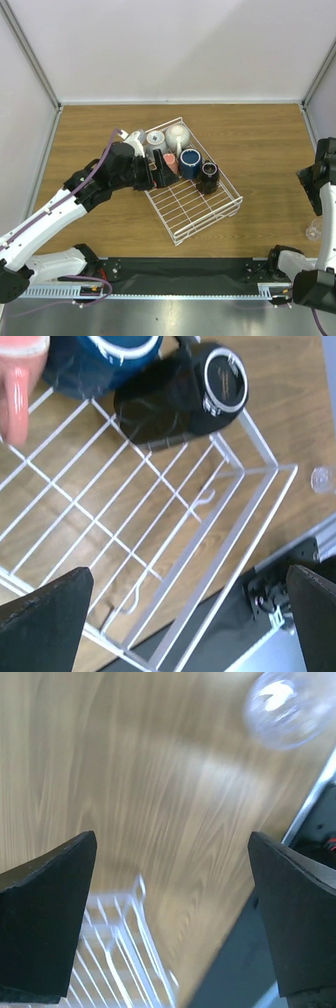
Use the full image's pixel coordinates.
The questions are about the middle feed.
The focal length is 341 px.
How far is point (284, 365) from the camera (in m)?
0.563
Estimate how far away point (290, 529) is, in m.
0.589
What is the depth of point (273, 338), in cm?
54.3
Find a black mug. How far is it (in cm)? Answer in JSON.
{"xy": [172, 402], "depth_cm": 27.3}
